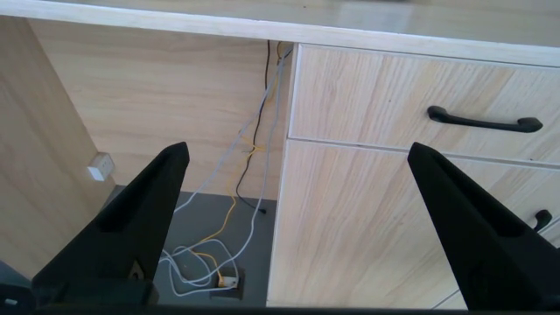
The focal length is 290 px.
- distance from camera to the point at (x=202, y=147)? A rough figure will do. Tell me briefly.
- The camera is separated from the point at (x=202, y=147) by 117 cm.
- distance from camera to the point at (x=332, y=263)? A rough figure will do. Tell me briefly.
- The camera is separated from the point at (x=332, y=263) by 66 cm.
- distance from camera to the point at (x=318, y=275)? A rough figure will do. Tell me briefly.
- The camera is separated from the point at (x=318, y=275) by 71 cm.
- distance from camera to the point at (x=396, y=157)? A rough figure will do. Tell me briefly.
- The camera is separated from the point at (x=396, y=157) by 40 cm.
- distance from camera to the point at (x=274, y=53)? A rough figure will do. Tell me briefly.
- The camera is separated from the point at (x=274, y=53) by 85 cm.
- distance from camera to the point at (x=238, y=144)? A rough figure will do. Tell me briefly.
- The camera is separated from the point at (x=238, y=144) by 114 cm.
